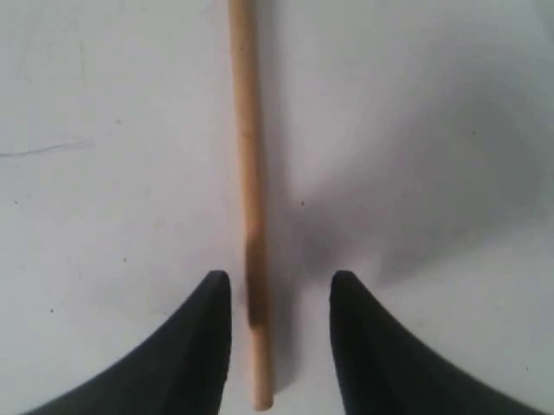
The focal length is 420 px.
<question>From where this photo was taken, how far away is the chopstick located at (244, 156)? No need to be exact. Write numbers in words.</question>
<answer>Thirteen centimetres.</answer>
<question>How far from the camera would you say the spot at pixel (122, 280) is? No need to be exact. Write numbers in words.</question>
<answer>Thirteen centimetres.</answer>
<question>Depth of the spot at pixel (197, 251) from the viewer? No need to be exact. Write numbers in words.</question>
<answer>Thirteen centimetres.</answer>
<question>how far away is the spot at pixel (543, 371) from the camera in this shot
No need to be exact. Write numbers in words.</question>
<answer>Fourteen centimetres.</answer>
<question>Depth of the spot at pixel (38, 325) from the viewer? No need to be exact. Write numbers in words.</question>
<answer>Thirteen centimetres.</answer>
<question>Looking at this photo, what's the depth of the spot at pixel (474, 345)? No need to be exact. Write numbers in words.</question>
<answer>Fourteen centimetres.</answer>
